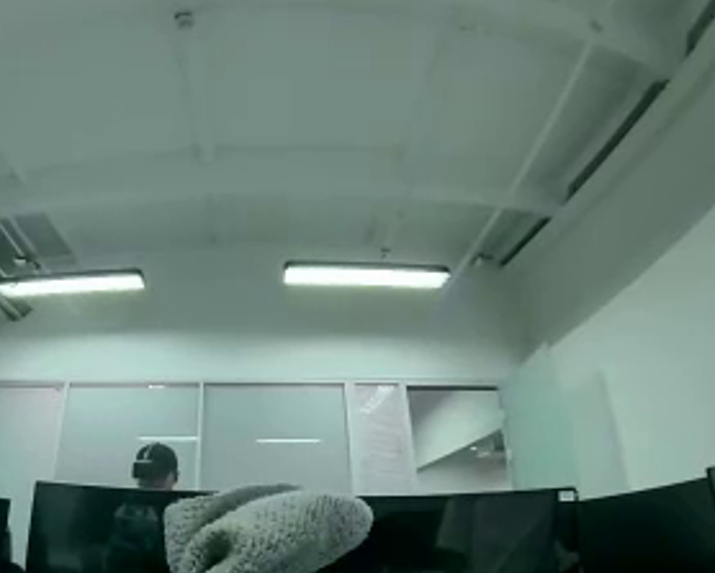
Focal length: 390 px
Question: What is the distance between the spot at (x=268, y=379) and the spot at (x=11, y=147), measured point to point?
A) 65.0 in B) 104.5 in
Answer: B) 104.5 in

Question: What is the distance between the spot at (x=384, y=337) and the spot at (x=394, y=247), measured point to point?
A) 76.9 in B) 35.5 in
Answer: B) 35.5 in

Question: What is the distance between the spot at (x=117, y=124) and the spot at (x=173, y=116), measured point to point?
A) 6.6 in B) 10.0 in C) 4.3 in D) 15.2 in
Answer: D) 15.2 in

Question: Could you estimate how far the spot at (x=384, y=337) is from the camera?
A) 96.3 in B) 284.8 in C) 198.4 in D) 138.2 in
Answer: D) 138.2 in

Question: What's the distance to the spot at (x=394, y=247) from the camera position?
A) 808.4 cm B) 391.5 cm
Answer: B) 391.5 cm

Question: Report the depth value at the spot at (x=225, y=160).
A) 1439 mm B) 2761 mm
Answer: B) 2761 mm

